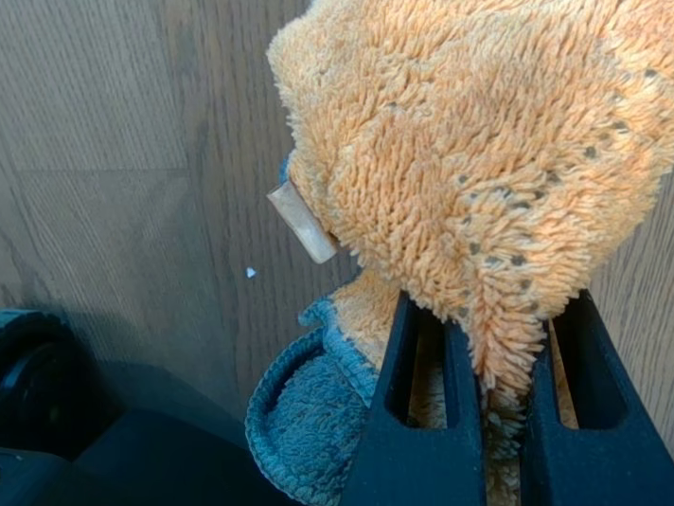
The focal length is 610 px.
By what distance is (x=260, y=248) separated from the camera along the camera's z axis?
464mm

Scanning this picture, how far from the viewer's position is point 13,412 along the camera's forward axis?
1.497ft

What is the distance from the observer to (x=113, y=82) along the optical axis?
430 millimetres

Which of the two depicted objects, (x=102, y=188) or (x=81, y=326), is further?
(x=81, y=326)

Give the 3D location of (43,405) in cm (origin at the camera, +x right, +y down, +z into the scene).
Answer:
(-21.3, 11.2, 48.6)

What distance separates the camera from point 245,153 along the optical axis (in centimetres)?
43.4

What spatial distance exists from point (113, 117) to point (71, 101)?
2.8 centimetres

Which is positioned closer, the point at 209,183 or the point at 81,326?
the point at 209,183

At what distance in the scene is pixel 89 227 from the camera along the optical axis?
0.48m

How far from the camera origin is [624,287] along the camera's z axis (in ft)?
1.38

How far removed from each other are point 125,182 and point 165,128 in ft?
0.17

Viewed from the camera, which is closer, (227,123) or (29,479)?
(29,479)

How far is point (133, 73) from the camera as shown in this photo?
1.393 ft

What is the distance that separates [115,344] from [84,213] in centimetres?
11.4

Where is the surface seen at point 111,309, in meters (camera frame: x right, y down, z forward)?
(-0.173, 0.044, 0.512)

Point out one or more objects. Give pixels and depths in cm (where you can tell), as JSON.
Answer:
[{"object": "orange cloth", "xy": [491, 117]}, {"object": "floor", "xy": [19, 107], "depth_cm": 45.0}]

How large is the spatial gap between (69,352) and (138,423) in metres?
0.08

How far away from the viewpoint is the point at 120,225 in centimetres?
47.7
